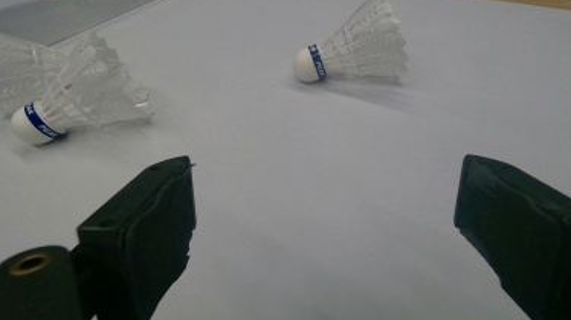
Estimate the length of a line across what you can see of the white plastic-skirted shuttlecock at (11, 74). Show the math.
True size ≈ 5.4 cm
Edges: (1, 109), (22, 39)
Apparent size = sqrt((22 - 1)^2 + (109 - 39)^2) = 73 px
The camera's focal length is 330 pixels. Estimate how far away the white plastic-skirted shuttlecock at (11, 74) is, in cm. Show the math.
Depth = focal length * true size / apparent size = 330 * 5.4 / 73 = 24.4 cm
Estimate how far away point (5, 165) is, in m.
0.209
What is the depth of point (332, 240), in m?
0.162
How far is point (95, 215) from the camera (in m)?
0.065
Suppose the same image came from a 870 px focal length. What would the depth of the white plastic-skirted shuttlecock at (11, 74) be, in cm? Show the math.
Depth = focal length * true size / apparent size = 870 * 5.4 / 73 = 64.4 cm
